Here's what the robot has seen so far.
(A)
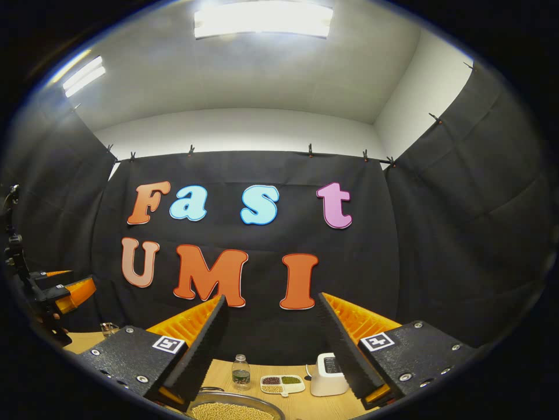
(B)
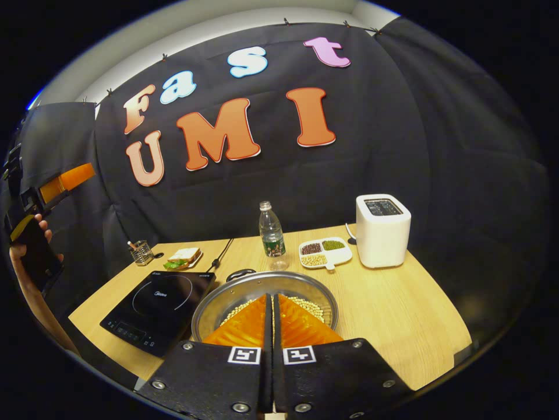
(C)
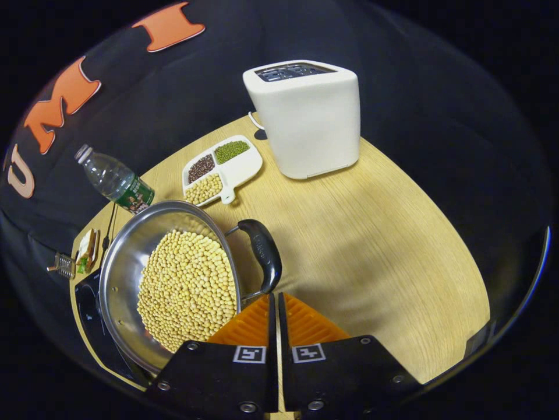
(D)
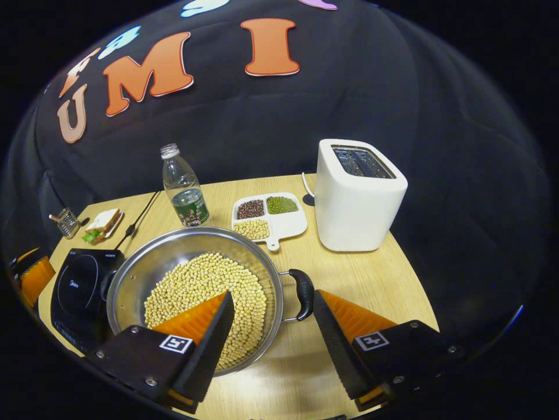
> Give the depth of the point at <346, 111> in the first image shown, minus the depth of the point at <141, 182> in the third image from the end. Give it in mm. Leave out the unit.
1231
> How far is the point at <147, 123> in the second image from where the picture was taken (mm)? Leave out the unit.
608
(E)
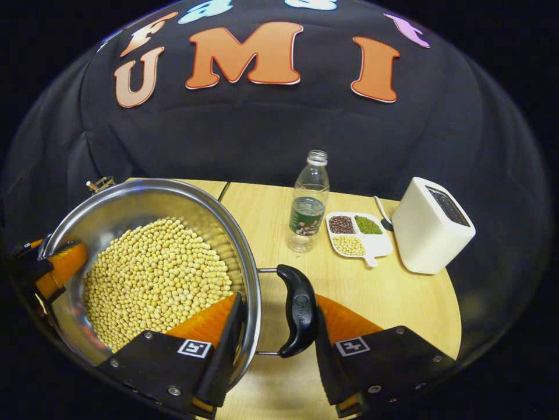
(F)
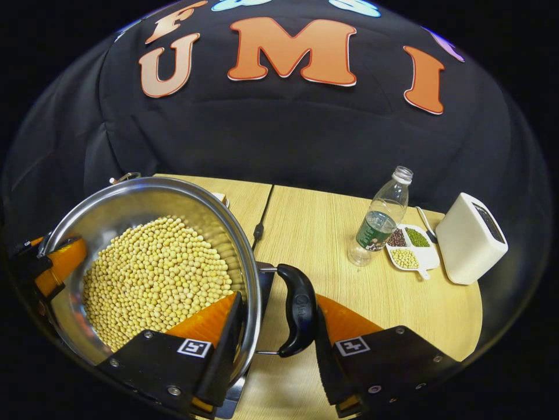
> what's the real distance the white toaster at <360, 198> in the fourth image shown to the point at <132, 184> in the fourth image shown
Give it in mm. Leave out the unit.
715
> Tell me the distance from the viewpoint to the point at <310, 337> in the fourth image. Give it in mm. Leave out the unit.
183
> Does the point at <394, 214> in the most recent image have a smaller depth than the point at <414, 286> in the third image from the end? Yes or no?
yes
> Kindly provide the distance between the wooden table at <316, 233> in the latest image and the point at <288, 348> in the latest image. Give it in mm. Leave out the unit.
251
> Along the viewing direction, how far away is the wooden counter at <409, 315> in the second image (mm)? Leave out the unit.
224
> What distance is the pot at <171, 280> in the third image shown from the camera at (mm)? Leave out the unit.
201
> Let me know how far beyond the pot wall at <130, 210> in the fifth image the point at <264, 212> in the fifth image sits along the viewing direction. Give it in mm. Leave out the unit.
252
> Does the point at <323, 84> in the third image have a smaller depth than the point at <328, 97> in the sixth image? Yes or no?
yes
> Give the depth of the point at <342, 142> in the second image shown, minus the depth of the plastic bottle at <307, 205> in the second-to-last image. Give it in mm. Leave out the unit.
357
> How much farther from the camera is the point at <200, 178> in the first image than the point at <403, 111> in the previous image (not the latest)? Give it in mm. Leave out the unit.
483
